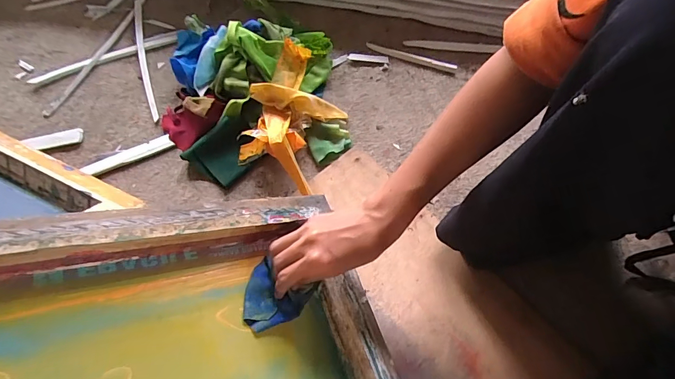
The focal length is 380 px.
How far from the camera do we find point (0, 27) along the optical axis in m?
0.64

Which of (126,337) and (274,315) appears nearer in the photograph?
(126,337)

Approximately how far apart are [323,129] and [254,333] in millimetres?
286

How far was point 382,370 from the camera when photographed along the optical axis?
373mm

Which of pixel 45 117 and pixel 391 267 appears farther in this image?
pixel 45 117

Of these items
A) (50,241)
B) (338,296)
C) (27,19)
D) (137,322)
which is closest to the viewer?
(50,241)

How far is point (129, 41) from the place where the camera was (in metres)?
0.62

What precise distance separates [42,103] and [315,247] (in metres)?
0.51

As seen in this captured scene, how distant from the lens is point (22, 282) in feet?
0.97

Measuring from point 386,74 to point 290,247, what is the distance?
35.1cm

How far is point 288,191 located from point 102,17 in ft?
1.49

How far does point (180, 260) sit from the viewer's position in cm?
37.1

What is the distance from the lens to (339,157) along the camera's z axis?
0.52 m

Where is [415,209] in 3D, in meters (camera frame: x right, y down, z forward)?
(0.074, 0.019, 0.362)

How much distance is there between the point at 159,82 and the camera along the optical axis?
59.3 cm

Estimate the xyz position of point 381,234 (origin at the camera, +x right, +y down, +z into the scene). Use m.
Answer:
(0.042, 0.043, 0.361)

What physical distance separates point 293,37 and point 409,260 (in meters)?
0.36

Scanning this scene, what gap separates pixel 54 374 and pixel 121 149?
34.2 cm

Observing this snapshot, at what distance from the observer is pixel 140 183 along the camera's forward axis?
51.4 cm

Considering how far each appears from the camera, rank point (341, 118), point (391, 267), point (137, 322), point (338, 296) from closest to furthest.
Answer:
point (137, 322) < point (338, 296) < point (391, 267) < point (341, 118)

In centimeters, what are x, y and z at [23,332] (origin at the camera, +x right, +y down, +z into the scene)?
(-23.1, 10.5, 28.1)

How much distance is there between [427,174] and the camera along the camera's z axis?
1.164 feet
